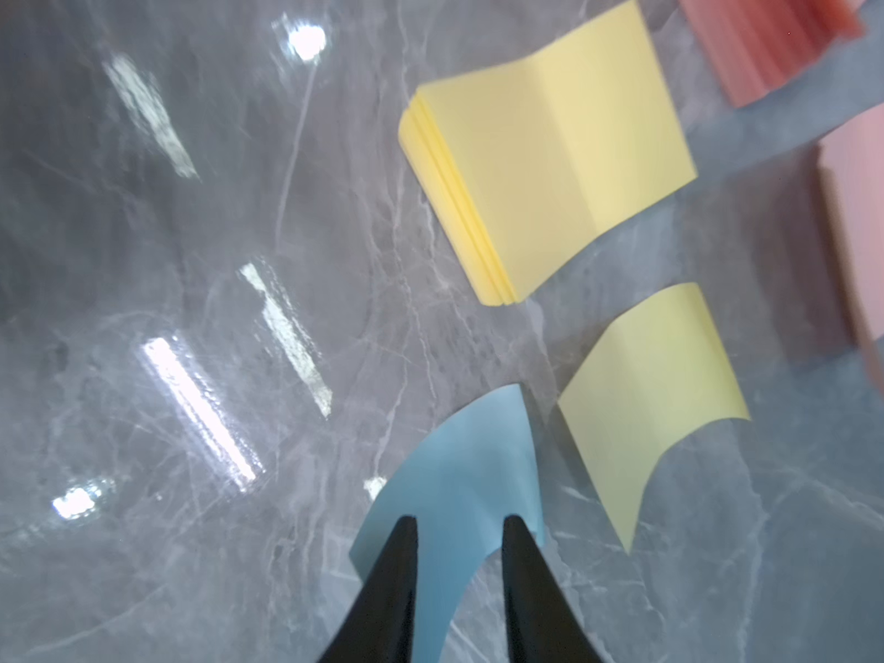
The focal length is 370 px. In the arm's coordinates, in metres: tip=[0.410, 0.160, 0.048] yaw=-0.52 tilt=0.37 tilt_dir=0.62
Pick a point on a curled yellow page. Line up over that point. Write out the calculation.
Curled yellow page: pixel (654, 383)
Where the gripper would land: (448, 469)
Error right in the image ≈ 0.071 m
Error up in the image ≈ 0.027 m
Image right, in the arm's axes = (cos(yaw), sin(yaw)) = (cos(-0.52), sin(-0.52)) = (0.868, -0.497)
Image up, in the arm's axes = (-sin(yaw), cos(yaw)) = (0.497, 0.868)
Move = error right × image right + error up × image up = 0.071 × (0.868, -0.497) + 0.027 × (0.497, 0.868) = (0.075, -0.012) m
New position = tip + move = (0.410, 0.160) + (0.075, -0.012) = (0.485, 0.148) m
Length of the move = √(0.075² + (-0.012)²) = 0.076 m
Lined up already (within 0.02 m)? 0.076 ≥ 0.02, so no
